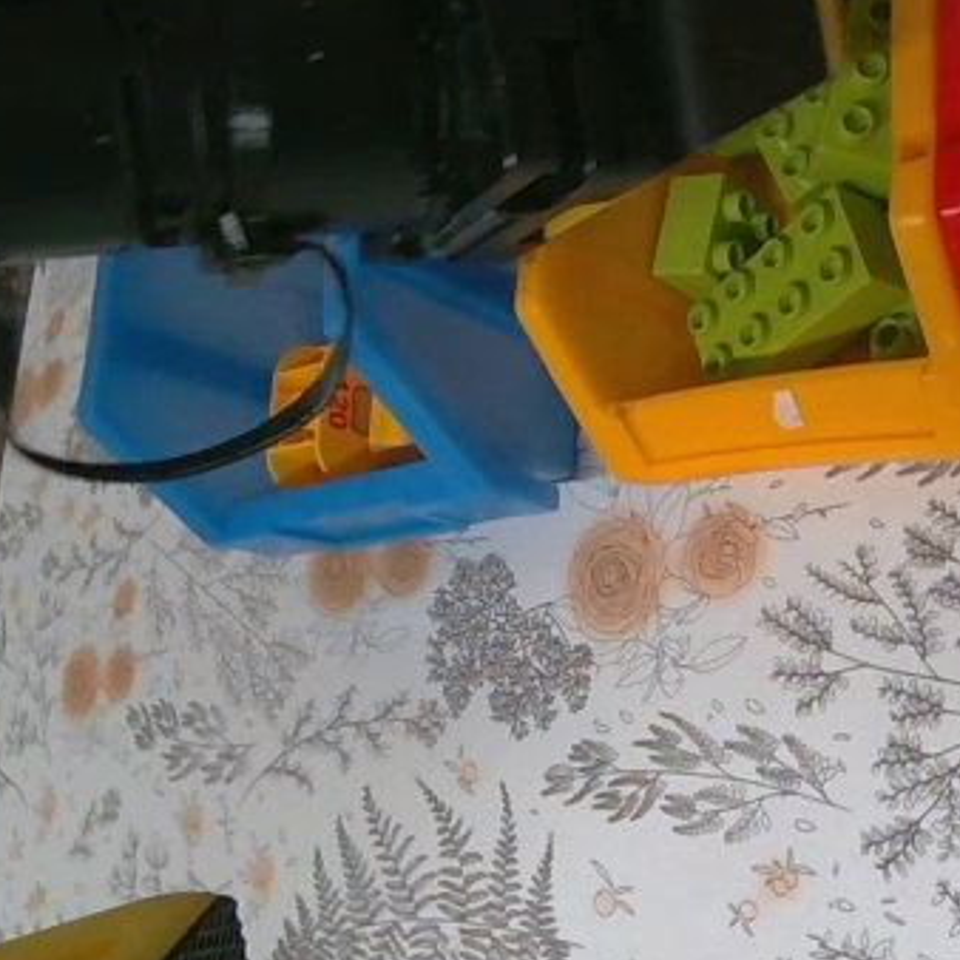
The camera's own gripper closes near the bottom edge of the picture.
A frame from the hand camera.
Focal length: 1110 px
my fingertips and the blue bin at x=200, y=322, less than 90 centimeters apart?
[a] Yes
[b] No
[a] Yes

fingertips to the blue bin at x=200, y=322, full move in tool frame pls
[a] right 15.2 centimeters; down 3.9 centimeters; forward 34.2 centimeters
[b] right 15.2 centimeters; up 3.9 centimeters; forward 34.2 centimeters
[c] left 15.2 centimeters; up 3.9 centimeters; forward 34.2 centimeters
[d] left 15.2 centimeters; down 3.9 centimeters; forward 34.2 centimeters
[d] left 15.2 centimeters; down 3.9 centimeters; forward 34.2 centimeters

